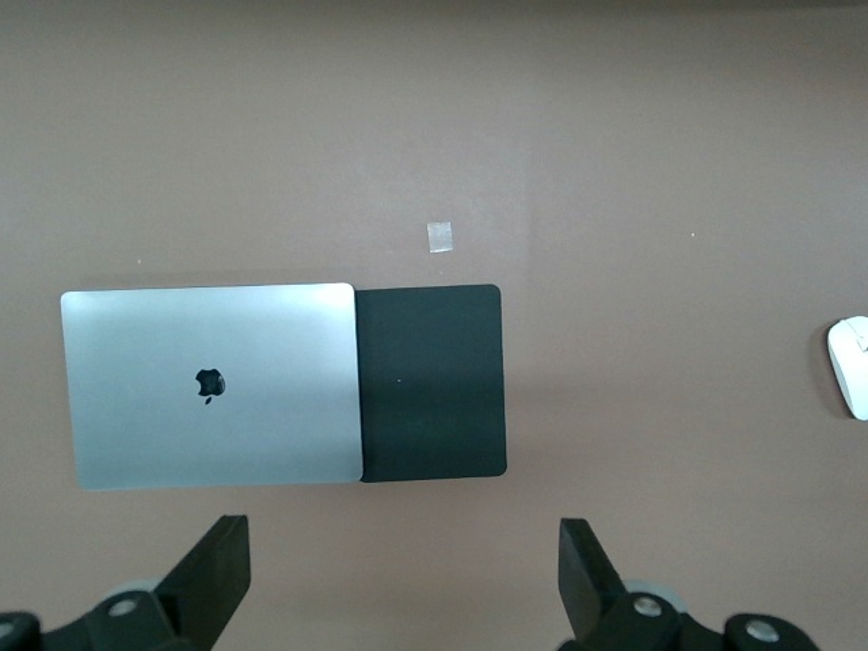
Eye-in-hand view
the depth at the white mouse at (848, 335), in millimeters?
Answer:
The white mouse at (848, 335) sits about 546 mm away.
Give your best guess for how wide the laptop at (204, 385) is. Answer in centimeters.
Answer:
That'd be about 20.7 cm.
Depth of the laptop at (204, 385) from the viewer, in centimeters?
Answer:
Approximately 54.3 cm.
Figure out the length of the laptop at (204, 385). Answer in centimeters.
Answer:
About 30.1 cm.
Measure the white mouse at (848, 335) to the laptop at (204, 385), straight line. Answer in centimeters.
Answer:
They're about 67.4 cm apart.
